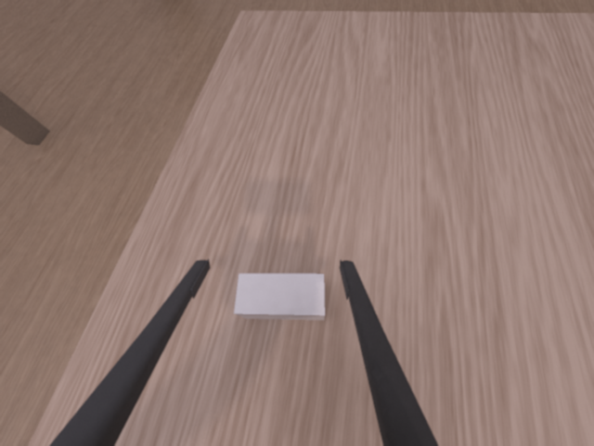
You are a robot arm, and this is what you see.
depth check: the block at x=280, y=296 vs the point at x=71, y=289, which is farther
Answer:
The point at x=71, y=289.
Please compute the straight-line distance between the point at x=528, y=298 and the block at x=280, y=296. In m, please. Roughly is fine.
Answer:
0.25 m.
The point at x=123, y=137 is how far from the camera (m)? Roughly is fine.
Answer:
1.75 m.
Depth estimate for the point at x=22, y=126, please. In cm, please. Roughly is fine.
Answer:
167 cm.
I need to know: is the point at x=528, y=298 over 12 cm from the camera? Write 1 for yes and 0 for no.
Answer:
1
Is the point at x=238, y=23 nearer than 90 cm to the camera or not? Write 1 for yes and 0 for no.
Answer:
1
